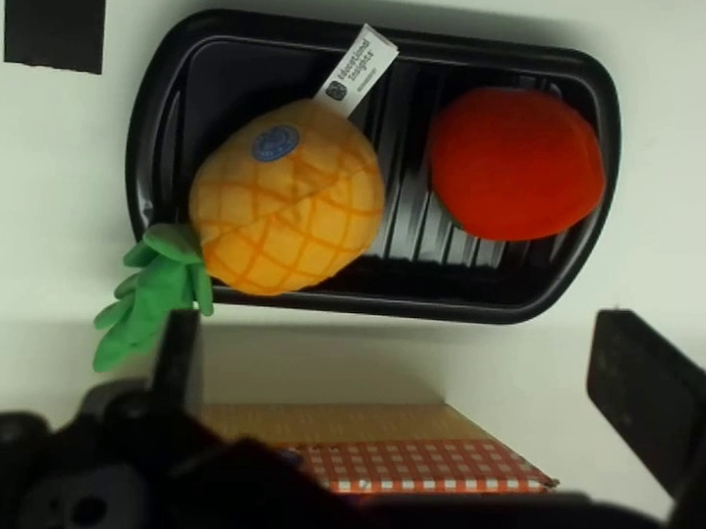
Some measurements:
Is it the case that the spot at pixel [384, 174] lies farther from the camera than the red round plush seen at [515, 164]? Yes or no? yes
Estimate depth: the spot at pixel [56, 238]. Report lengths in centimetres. 39.4 cm
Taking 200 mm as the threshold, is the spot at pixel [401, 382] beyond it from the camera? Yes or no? yes
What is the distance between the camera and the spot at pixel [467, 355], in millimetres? 474 mm
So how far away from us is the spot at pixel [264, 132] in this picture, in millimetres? 337 mm
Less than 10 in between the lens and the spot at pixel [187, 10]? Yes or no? no
